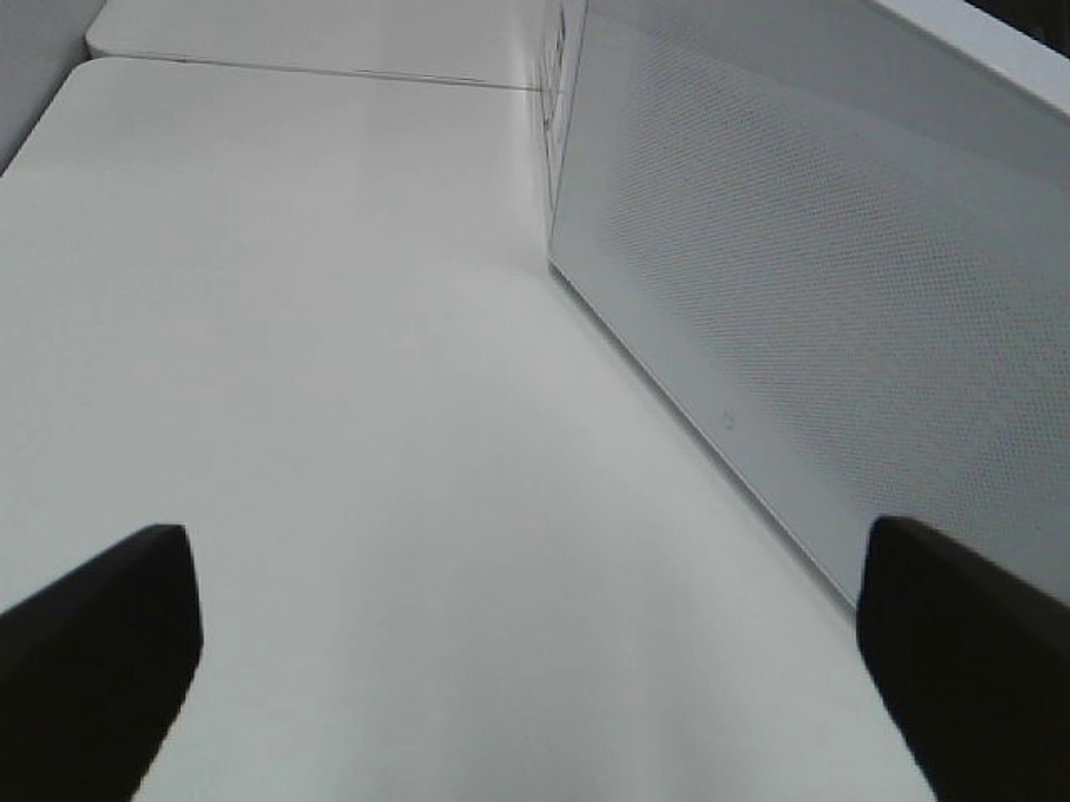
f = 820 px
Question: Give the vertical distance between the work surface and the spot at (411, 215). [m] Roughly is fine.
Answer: Around 0.00 m.

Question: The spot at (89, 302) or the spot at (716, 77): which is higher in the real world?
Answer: The spot at (716, 77).

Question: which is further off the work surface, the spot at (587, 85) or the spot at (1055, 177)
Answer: The spot at (1055, 177).

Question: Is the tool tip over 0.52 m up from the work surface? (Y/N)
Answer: N.

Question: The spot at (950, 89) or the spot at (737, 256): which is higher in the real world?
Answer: The spot at (950, 89).

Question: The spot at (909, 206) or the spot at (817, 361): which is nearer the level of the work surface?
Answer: The spot at (817, 361).

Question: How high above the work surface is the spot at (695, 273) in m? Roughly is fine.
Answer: Around 0.09 m.

